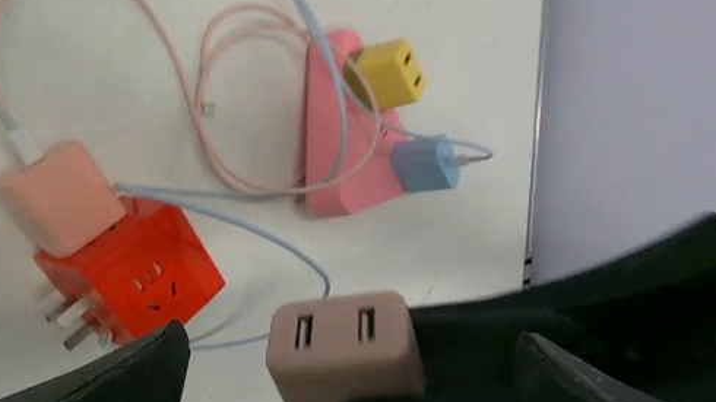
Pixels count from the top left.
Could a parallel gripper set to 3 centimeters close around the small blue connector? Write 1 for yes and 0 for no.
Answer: 0
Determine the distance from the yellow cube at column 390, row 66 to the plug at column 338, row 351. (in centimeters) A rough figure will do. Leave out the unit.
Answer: 28
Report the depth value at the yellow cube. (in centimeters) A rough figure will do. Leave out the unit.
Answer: 38
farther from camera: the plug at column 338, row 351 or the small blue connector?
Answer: small blue connector
